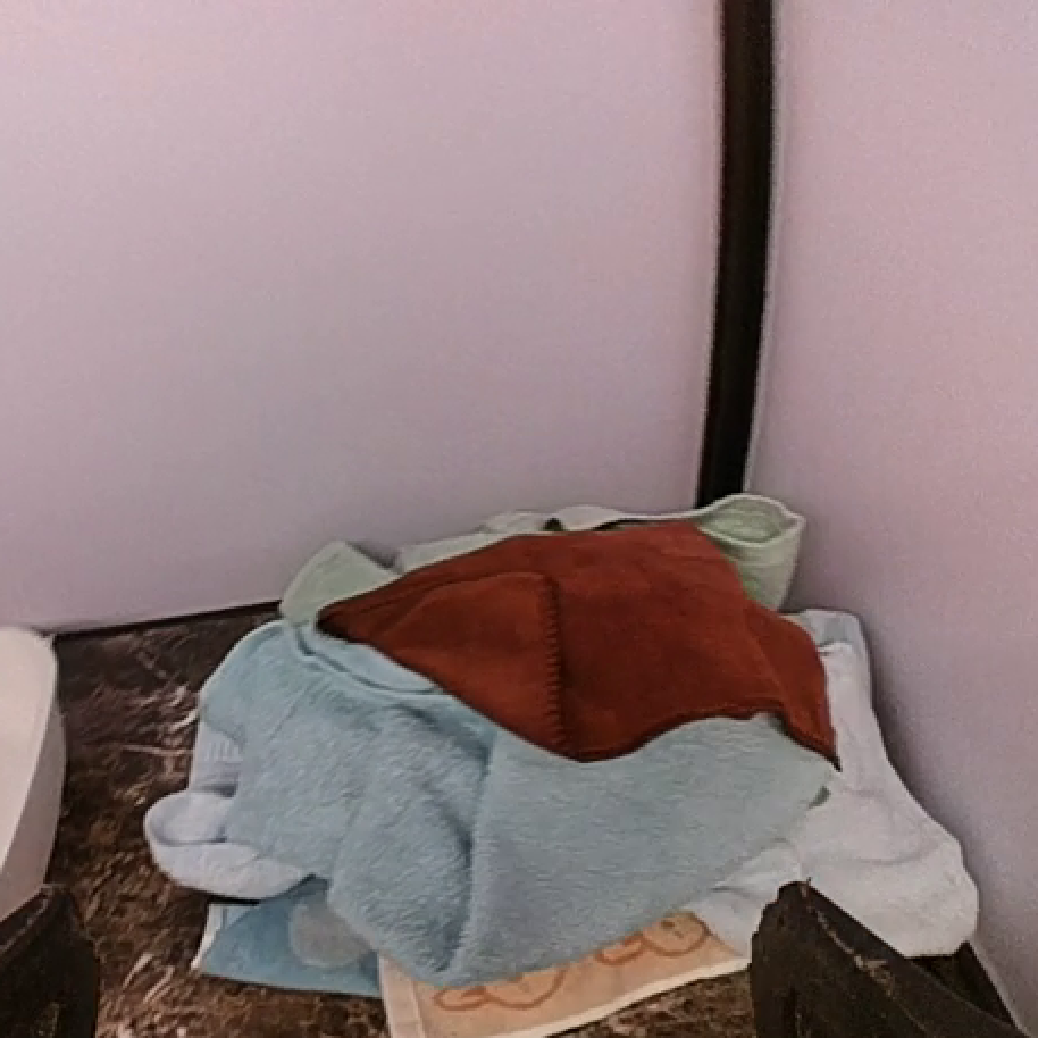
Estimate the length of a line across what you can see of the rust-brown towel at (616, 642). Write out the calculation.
Actual size ≈ 22.5 cm
Edge pixels: (355, 642), (812, 642)
Size in the image = 812 - 355 = 457 px
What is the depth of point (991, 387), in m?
0.313
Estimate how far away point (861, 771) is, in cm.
38.2
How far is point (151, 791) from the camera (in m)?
0.449
